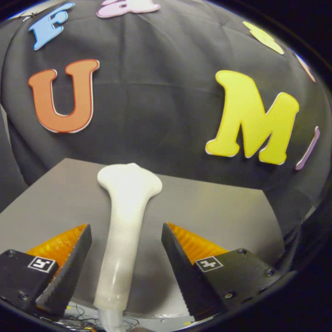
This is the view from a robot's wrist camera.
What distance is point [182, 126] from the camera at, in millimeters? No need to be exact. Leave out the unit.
409
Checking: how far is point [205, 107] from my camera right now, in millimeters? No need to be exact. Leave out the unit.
380
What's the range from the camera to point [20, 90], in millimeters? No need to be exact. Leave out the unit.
253
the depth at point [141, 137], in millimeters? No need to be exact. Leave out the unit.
416
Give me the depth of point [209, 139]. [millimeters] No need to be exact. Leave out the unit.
432
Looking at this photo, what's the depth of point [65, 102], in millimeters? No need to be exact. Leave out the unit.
344
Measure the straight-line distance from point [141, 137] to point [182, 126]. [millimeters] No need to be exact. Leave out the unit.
123
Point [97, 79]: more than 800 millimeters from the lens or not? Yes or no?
no
